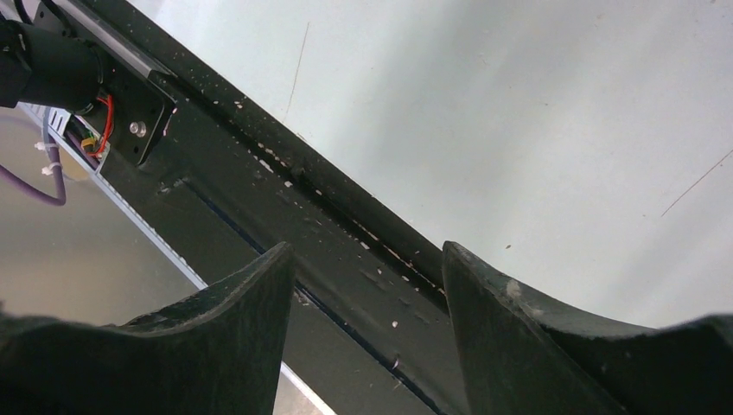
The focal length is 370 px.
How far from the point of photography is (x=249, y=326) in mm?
95

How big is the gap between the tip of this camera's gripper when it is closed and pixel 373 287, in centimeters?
12.1

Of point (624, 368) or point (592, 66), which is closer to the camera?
point (624, 368)

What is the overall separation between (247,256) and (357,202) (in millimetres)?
102

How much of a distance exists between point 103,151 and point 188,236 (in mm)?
126

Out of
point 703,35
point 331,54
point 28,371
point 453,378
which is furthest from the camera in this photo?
point 331,54

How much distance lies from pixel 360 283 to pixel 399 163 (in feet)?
0.29

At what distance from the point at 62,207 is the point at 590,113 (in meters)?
0.49

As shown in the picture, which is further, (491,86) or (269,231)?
(269,231)

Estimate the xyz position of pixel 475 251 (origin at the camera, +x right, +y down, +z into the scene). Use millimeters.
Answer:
(69, 27, 240)

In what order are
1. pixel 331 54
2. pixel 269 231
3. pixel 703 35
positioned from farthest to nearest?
pixel 269 231, pixel 331 54, pixel 703 35

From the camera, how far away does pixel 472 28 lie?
232mm

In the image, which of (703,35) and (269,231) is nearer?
(703,35)

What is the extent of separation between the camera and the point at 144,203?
336mm

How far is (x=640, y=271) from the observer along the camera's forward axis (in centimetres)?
20.7

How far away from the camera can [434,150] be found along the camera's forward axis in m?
0.25

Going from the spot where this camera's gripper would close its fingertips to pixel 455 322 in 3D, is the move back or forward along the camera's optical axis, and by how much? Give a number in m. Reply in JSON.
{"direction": "back", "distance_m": 0.021}

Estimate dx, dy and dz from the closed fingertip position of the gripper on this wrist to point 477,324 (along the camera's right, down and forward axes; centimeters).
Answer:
(3.1, 1.5, -4.5)

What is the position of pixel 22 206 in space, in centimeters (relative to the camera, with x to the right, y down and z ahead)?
(-39.2, -0.3, 41.5)

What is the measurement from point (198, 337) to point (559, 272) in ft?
0.70

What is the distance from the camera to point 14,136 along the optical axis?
0.40 metres

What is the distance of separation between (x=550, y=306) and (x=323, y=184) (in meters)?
0.21

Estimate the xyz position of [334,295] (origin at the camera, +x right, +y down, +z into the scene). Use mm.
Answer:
(-26, 64, 275)

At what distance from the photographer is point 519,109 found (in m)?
0.23

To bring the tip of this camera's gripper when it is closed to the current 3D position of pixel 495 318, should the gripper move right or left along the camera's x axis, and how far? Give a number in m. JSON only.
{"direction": "right", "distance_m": 0.031}

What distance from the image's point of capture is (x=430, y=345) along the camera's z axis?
9.90 inches

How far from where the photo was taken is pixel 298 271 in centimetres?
28.4
